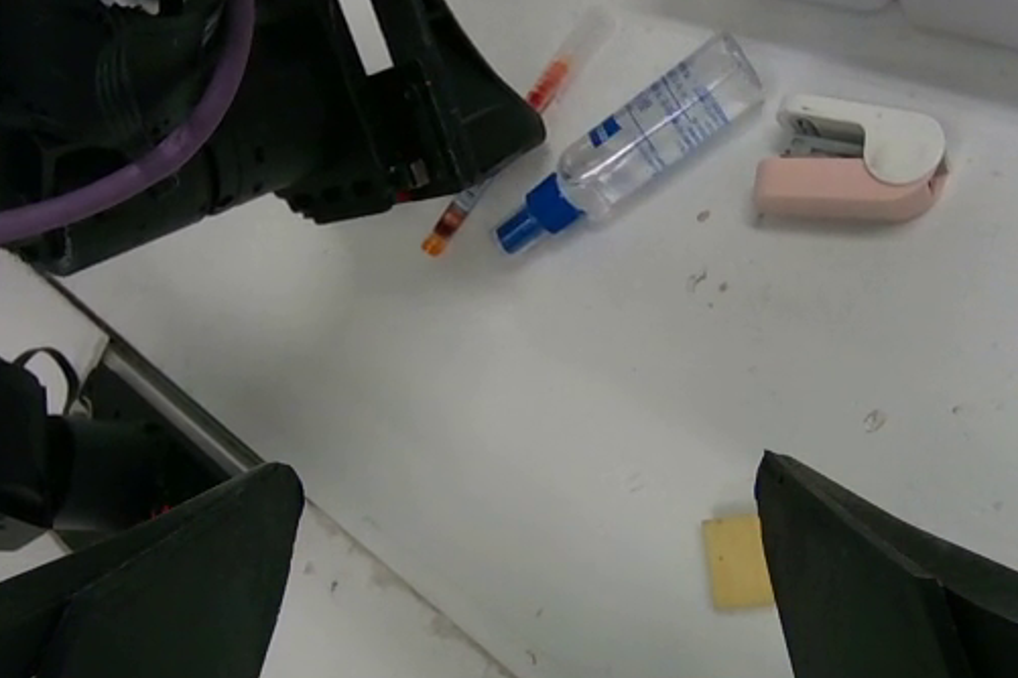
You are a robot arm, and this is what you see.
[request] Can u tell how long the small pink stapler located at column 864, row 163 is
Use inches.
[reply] about 2.2 in
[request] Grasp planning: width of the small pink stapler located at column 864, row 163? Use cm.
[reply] about 4.0 cm
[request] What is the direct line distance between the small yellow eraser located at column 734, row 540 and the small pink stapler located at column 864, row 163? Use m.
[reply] about 0.140 m
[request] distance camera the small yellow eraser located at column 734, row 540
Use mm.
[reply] about 289 mm
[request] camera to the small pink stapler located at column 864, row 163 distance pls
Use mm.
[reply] about 277 mm
